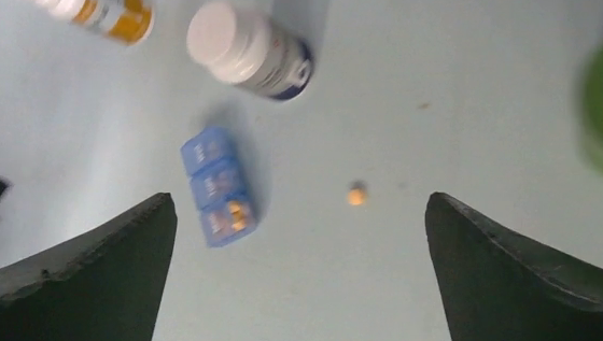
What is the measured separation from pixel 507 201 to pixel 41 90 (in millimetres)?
496

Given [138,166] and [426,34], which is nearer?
[426,34]

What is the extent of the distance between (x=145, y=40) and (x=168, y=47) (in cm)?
3.4

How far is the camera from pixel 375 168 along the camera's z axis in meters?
0.303

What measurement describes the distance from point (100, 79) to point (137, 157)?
10.3 cm

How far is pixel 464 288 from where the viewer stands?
117 millimetres

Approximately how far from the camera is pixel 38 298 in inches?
2.93

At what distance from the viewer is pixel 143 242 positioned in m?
0.122

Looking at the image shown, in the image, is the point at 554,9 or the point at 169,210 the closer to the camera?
the point at 169,210

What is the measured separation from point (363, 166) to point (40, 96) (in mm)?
403

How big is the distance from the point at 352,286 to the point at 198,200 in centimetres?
13.2

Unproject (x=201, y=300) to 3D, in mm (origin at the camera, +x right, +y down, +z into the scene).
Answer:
(-79, 103, 370)

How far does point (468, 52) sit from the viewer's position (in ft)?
0.908

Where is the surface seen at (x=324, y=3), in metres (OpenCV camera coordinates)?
(0.017, -0.122, 0.333)

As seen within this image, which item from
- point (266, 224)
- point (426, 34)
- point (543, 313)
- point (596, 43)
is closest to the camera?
point (543, 313)

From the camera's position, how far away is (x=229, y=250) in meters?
0.360

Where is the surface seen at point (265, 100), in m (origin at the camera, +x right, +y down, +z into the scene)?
(-0.028, -0.054, 0.354)

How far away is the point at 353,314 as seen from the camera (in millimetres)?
303

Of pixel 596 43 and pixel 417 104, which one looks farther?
pixel 417 104

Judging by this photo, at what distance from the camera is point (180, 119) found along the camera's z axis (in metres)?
0.400

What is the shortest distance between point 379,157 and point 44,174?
383mm

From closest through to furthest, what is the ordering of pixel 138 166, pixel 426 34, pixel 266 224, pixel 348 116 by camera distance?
pixel 426 34
pixel 348 116
pixel 266 224
pixel 138 166

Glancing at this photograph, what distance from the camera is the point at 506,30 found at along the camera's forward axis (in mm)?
266
